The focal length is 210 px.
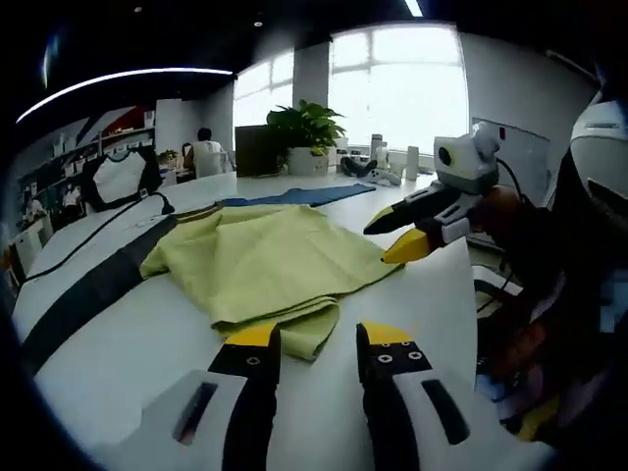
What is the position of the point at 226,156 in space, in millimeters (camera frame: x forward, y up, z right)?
(2477, 1049, -1296)

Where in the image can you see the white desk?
(128,343)

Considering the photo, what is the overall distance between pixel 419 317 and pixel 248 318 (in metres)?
0.137

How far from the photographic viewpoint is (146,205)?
500 millimetres

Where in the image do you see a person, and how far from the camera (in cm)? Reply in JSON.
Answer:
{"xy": [206, 152], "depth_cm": 227.9}

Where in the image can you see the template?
[94, 285]

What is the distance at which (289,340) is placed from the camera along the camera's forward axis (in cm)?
12.6

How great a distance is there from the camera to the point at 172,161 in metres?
2.230

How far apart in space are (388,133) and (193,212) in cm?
234.2

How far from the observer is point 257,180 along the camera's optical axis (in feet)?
2.602

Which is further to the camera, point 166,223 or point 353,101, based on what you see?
point 353,101

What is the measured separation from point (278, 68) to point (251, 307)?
3.803m

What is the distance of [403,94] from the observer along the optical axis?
1835 millimetres

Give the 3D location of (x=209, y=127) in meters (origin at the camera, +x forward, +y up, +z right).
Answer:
(4.046, 2.605, -2.735)

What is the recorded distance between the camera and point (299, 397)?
0.294ft

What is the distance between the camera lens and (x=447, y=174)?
20.4 cm

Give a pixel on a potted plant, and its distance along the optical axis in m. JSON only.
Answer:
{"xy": [306, 132], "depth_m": 0.830}

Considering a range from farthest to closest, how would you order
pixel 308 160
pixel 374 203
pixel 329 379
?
pixel 308 160, pixel 374 203, pixel 329 379

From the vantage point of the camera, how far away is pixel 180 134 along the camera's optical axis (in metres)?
3.673

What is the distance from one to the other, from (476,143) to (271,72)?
3843 mm
